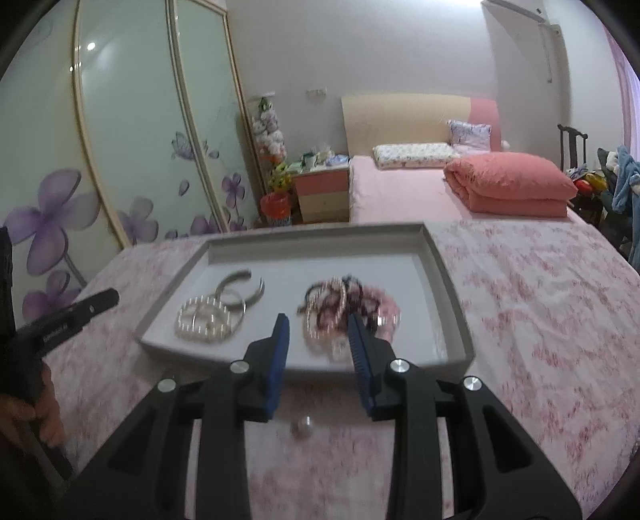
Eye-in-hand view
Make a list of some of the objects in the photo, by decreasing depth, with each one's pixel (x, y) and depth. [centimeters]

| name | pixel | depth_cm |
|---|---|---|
| red trash bin | [276, 207] | 198.0 |
| nightstand | [322, 192] | 197.0 |
| white patterned pillow | [477, 137] | 159.3 |
| white patterned pillow | [434, 155] | 154.1 |
| pink bed | [376, 195] | 128.5 |
| small silver ring | [243, 275] | 31.8 |
| white rectangular tray | [403, 261] | 29.8 |

